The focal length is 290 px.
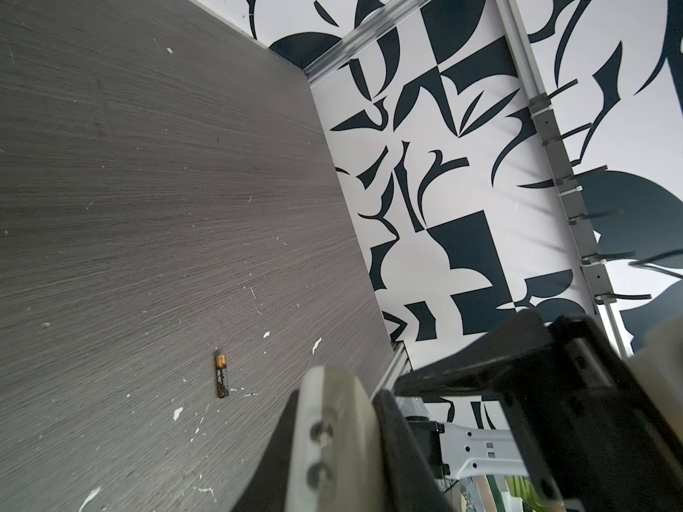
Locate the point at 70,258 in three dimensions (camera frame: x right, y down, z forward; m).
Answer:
(-0.230, 0.002, 0.241)

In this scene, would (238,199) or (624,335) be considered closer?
(238,199)

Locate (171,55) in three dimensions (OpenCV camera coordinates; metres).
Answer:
(-0.232, -0.256, 0.379)

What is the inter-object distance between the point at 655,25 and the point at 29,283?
91.1 cm

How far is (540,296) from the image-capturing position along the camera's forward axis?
63.0cm

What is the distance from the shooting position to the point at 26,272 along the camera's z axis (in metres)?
0.217

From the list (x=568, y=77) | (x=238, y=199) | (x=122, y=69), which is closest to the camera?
(x=122, y=69)

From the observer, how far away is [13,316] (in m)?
0.207

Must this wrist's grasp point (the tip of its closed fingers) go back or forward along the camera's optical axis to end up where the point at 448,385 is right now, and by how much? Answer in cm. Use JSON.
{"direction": "forward", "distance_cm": 6.2}

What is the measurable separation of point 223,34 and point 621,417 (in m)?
0.638

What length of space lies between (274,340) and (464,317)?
495 mm

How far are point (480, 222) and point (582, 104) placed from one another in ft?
0.890

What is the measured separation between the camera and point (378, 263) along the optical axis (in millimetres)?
783

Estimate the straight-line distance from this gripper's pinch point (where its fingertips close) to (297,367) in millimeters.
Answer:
362

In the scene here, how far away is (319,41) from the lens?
2.214ft

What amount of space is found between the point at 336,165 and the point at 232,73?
0.361 m

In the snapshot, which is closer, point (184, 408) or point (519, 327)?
point (519, 327)

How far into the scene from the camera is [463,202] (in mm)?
664

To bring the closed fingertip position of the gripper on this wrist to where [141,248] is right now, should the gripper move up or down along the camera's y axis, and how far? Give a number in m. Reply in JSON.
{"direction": "up", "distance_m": 0.054}

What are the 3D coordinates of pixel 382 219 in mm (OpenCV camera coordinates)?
(109, -93, 757)

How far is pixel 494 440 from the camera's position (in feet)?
1.347

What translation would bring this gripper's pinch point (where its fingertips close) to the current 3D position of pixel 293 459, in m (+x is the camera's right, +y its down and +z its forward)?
(-0.008, -0.008, -0.035)

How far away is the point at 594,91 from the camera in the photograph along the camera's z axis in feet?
1.741

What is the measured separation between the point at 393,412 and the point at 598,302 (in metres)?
0.684

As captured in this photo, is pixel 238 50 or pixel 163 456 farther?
pixel 238 50

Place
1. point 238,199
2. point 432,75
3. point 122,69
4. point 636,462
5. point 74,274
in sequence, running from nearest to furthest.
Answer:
1. point 636,462
2. point 74,274
3. point 122,69
4. point 238,199
5. point 432,75

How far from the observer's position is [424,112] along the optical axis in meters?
0.668
